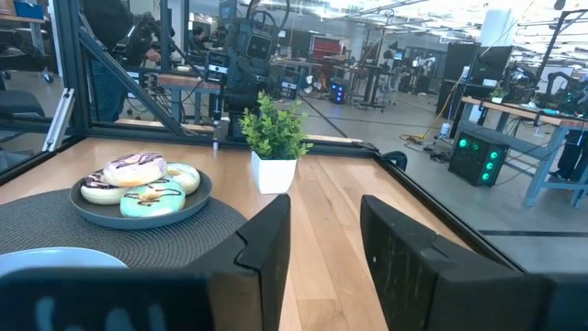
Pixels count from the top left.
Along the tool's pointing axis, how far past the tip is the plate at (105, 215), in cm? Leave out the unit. 23.4
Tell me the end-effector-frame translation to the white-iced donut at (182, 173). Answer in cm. left 19.4 / down 12.5 / forward 35.6
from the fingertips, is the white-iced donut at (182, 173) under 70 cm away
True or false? True.
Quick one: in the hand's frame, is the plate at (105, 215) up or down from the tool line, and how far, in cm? down 13.4
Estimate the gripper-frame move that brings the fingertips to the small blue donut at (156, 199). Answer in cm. left 19.8 / down 12.7 / forward 26.7
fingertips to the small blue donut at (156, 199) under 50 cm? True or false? True.
